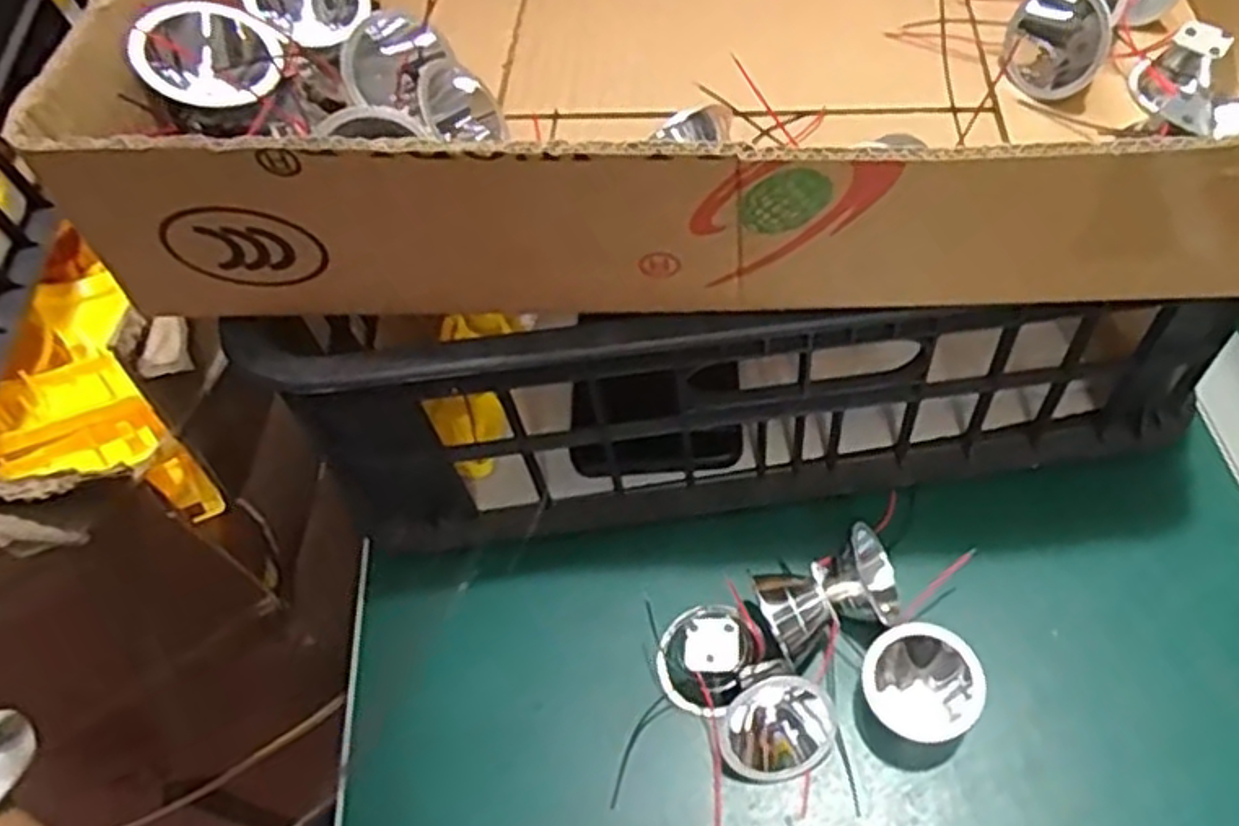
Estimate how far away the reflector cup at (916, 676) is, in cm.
35.8
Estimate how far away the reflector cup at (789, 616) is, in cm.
37.6
